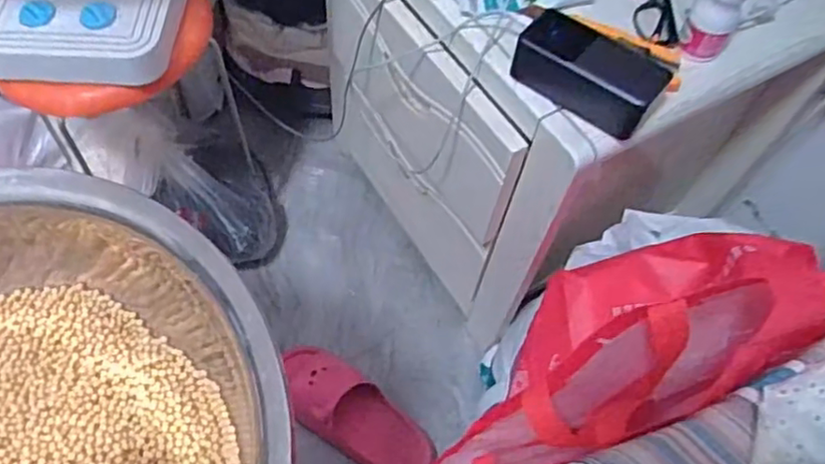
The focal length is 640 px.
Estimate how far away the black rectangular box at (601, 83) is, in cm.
59.5
